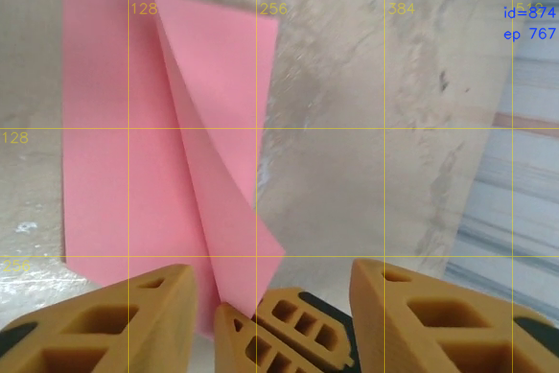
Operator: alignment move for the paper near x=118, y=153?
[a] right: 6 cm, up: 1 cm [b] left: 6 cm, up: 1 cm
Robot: [b]
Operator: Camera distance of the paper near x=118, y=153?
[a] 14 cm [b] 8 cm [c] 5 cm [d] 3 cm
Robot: [a]
